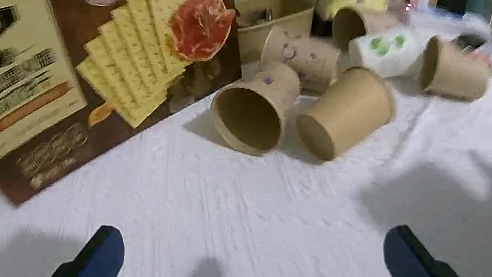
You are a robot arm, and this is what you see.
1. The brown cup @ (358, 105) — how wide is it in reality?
5.6 centimetres
